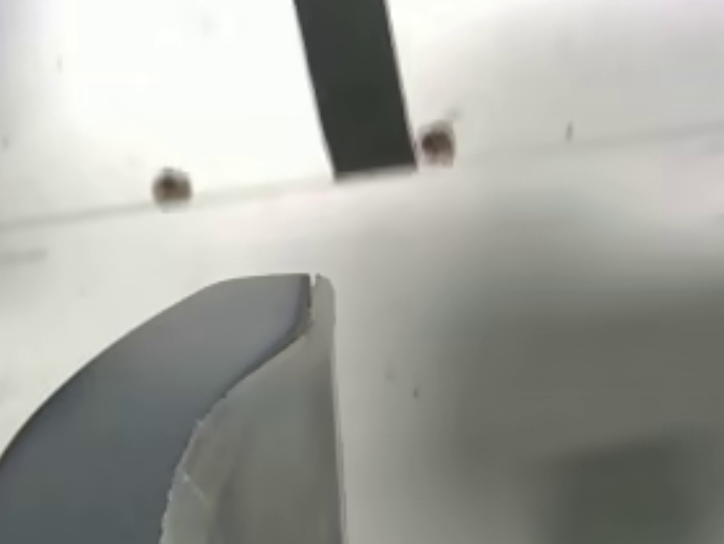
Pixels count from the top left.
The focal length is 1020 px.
Give me the depth of the spot at pixel (576, 27).
8.7 inches.
Are the camera and the spot at pixel (571, 501) separated by more than 14 inches?
No.
What distance is there between the spot at pixel (410, 157) and the spot at pixel (576, 27)?
1.8 inches.
